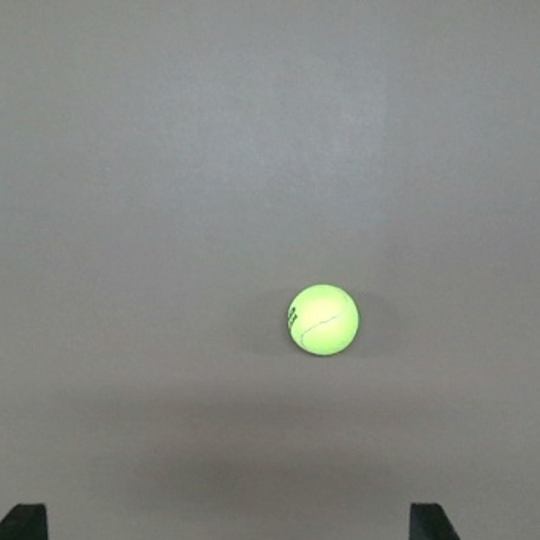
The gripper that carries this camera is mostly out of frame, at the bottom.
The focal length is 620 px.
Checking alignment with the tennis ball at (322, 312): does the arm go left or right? right
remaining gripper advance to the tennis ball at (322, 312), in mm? 409
